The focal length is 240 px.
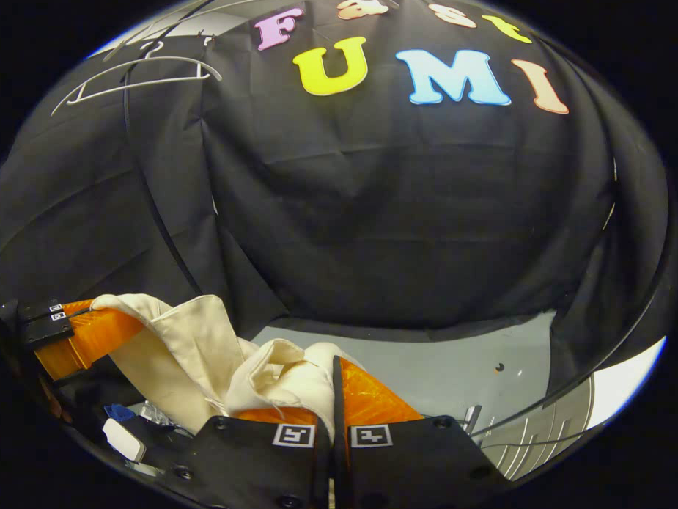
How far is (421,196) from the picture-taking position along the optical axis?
25.75 inches

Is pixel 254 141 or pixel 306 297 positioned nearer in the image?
pixel 254 141

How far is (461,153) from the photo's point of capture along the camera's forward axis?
562 mm

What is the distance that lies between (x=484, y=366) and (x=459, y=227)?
58.2cm

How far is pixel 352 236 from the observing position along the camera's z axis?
767 mm

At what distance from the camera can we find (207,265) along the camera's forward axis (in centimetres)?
90.7

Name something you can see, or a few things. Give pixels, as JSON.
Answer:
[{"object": "garment", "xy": [190, 350]}]

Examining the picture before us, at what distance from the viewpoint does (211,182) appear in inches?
33.13

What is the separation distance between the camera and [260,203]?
0.810 meters

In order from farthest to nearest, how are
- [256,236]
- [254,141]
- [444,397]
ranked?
[256,236]
[254,141]
[444,397]

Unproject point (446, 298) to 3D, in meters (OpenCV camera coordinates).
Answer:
(0.394, 0.181, 0.782)

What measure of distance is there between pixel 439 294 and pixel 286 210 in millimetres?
639

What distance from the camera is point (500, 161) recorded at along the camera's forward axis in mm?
525

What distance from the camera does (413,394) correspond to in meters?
0.628

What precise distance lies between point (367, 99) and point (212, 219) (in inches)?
31.98

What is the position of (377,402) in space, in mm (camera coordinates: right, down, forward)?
(18, 77, 87)

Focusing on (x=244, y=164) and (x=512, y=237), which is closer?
(x=512, y=237)

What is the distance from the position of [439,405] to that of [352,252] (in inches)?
26.47
